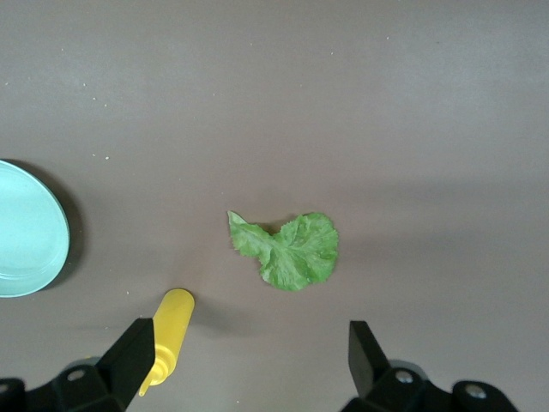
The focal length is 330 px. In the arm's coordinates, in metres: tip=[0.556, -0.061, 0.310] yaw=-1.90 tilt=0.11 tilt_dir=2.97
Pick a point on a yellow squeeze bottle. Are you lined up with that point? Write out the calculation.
Yellow squeeze bottle: at (172, 317)
Where the gripper would land: (262, 201)
Error right in the image ≈ -0.120 m
Error up in the image ≈ -0.139 m
Image right, in the arm's axes = (cos(yaw), sin(yaw)) = (cos(-1.90), sin(-1.90)) = (-0.323, -0.946)
Image up, in the arm's axes = (-sin(yaw), cos(yaw)) = (0.946, -0.323)
Move = error right * image right + error up * image up = -0.120 * (-0.323, -0.946) + (-0.139) * (0.946, -0.323) = (-0.093, 0.158) m
Target = tip + move = (0.556, -0.061) + (-0.093, 0.158) = (0.463, 0.097) m
Distance to move = sqrt((-0.093)^2 + 0.158^2) = 0.183 m
Lined up (within 0.02 m)? 0.183 >= 0.02, so no
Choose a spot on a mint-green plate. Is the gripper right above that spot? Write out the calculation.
Mint-green plate: at (33, 219)
Where the gripper would land: (262, 201)
Error right in the image ≈ -0.323 m
Error up in the image ≈ -0.019 m
Image right, in the arm's axes = (cos(yaw), sin(yaw)) = (cos(-1.90), sin(-1.90)) = (-0.323, -0.946)
Image up, in the arm's axes = (-sin(yaw), cos(yaw)) = (0.946, -0.323)
Move = error right * image right + error up * image up = -0.323 * (-0.323, -0.946) + (-0.019) * (0.946, -0.323) = (0.086, 0.312) m
Target = tip + move = (0.556, -0.061) + (0.086, 0.312) = (0.642, 0.251) m
Distance to move = sqrt(0.086^2 + 0.312^2) = 0.324 m
Lined up (within 0.02 m)? 0.324 >= 0.02, so no
